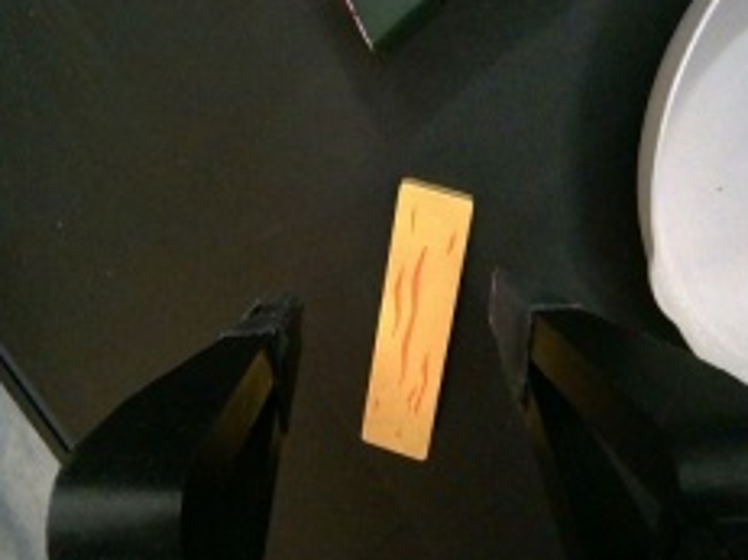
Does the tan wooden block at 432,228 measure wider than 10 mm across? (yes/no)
Yes.

